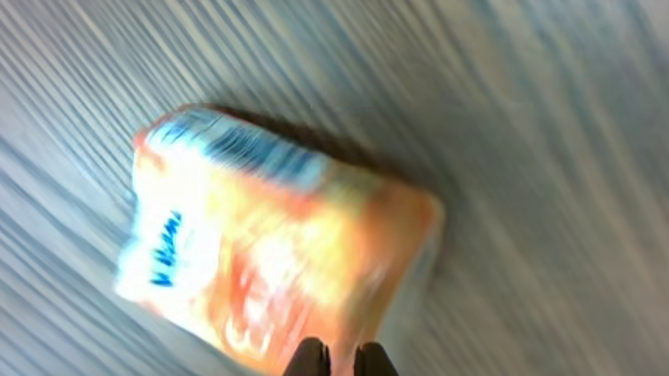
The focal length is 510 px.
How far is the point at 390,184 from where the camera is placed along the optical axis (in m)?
0.138

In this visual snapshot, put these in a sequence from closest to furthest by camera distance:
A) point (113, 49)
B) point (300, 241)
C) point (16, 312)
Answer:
point (300, 241) < point (113, 49) < point (16, 312)

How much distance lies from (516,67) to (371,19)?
0.040 metres

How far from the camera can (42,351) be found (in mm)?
182

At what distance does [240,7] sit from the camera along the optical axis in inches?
5.36

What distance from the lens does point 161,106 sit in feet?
0.486

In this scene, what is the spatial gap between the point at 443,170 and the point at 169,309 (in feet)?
0.278

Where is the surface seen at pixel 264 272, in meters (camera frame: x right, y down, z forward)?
(-0.017, 0.021, 0.128)

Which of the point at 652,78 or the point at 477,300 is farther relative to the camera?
the point at 477,300

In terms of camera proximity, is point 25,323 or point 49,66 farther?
point 25,323

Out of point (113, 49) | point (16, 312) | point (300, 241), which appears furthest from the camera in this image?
point (16, 312)

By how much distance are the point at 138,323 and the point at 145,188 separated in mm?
60

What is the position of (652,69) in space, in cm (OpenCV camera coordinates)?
(8.2, -3.1, 12.6)

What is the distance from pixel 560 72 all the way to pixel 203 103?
3.87 inches

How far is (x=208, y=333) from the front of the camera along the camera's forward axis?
138mm

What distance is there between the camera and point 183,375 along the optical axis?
0.580 feet

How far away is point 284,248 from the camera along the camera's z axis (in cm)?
12.5

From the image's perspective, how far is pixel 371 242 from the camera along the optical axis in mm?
122

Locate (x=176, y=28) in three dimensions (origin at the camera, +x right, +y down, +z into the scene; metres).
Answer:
(-0.043, -0.044, 0.141)

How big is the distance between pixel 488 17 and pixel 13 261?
167 mm

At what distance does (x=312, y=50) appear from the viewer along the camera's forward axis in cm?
13.7

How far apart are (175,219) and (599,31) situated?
12.0cm
